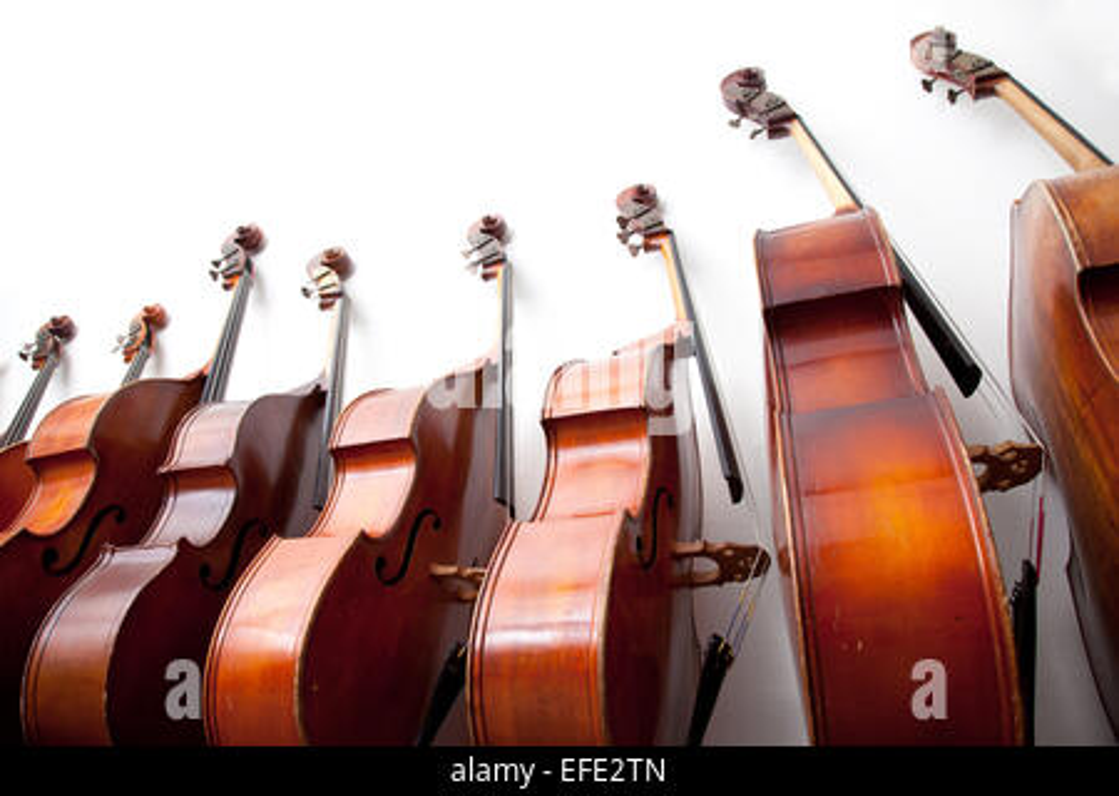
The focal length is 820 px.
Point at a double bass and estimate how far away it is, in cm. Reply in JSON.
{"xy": [876, 483], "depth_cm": 192.8}
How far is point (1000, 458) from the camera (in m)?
2.14
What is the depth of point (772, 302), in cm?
244.4
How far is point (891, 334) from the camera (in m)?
2.36
